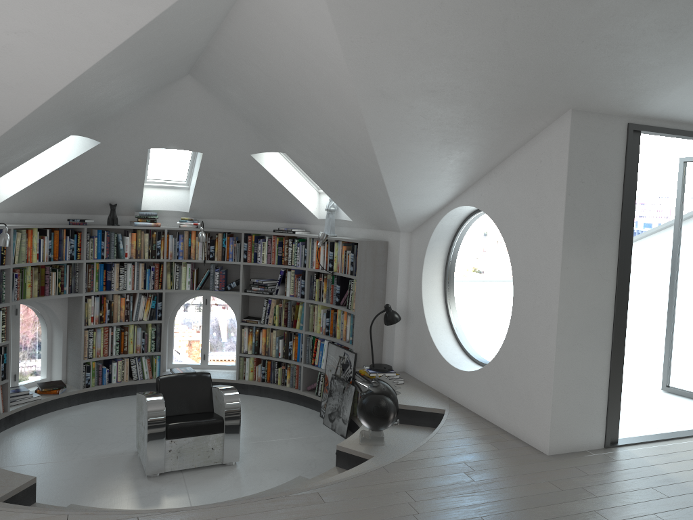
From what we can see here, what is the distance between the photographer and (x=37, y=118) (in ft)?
12.5

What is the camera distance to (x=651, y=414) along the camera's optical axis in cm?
532

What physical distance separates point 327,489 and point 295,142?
3096 mm

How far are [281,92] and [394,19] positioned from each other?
5.20 feet

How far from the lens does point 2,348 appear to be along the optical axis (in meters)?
5.99

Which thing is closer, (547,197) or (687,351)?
(547,197)

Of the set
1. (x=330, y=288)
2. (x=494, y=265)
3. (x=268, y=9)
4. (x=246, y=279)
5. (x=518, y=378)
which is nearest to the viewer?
(x=268, y=9)

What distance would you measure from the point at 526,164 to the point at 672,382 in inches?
912

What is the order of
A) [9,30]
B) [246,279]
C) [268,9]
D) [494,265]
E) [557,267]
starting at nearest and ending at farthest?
[9,30] < [268,9] < [557,267] < [246,279] < [494,265]

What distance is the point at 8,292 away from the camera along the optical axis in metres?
5.99

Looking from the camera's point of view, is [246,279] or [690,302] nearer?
[246,279]

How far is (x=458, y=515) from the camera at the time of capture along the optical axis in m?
3.36

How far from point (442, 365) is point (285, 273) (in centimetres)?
253

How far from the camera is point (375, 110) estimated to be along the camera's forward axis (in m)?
3.91

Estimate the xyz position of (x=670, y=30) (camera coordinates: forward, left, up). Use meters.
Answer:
(3.42, -1.85, 1.21)

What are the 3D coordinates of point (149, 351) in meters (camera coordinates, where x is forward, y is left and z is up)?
(7.39, 2.42, -1.35)

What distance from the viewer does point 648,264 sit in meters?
7.29

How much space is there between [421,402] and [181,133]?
143 inches

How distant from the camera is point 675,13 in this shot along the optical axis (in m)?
3.28

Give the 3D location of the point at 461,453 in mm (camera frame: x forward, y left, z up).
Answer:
(4245, -817, -1495)

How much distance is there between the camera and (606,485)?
3.84 meters

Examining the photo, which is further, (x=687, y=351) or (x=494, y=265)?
(x=494, y=265)

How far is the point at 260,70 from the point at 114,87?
3.35 feet
